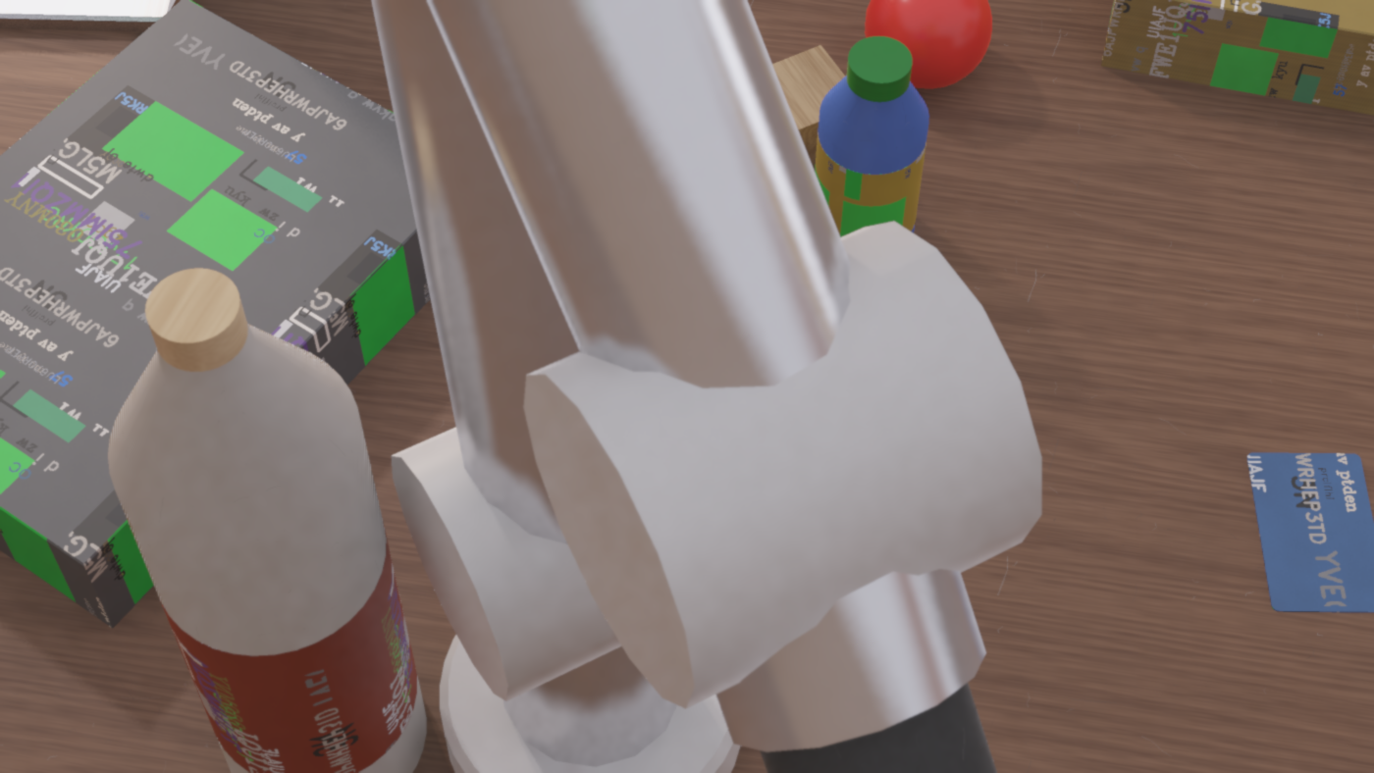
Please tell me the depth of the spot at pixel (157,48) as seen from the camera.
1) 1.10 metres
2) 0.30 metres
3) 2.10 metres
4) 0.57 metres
1) 1.10 metres

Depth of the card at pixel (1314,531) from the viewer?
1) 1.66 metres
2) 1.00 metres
2) 1.00 metres

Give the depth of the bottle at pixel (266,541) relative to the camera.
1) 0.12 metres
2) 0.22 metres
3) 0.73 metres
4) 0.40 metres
3) 0.73 metres

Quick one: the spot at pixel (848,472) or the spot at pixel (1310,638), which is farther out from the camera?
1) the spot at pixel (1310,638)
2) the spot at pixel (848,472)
1) the spot at pixel (1310,638)

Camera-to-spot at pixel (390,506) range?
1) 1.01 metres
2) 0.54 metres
1) 1.01 metres

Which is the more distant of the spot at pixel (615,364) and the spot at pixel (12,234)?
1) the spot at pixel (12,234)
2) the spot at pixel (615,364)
1) the spot at pixel (12,234)

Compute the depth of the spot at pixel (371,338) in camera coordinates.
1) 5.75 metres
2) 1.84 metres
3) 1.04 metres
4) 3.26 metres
3) 1.04 metres

